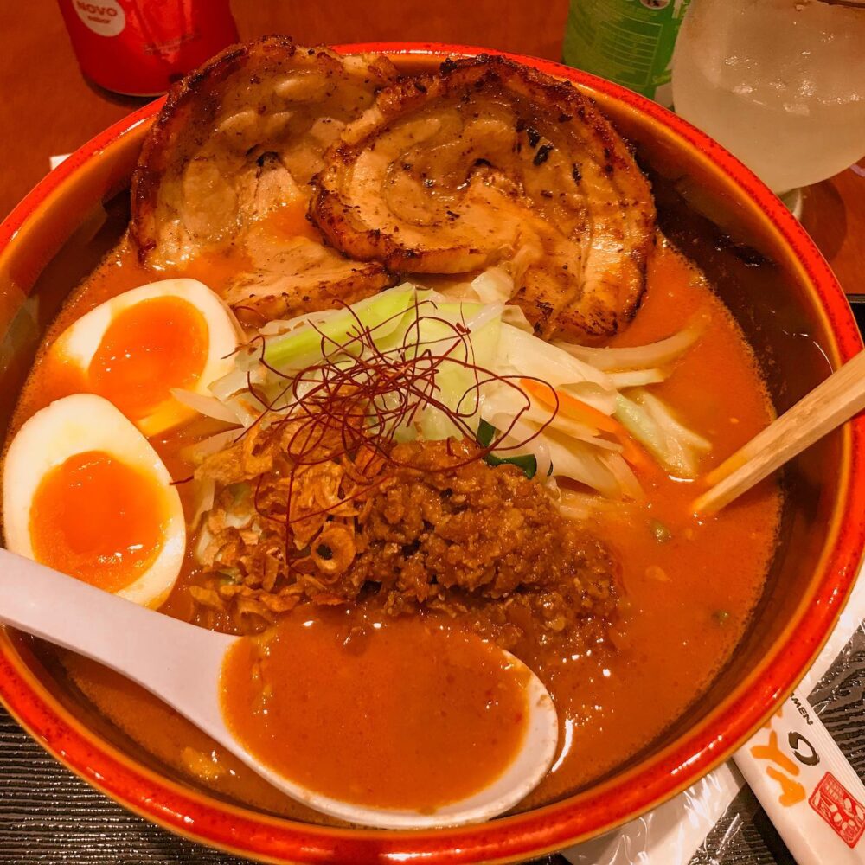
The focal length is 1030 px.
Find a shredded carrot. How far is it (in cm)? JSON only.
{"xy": [587, 419], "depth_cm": 25.6}
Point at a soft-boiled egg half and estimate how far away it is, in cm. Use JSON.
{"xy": [148, 350], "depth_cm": 26.5}
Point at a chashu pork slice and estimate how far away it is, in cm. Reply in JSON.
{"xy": [496, 191], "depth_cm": 28.1}
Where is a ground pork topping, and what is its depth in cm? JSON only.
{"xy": [395, 540], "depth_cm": 22.9}
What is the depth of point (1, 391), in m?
0.26
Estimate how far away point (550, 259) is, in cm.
27.0
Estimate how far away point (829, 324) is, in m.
0.24
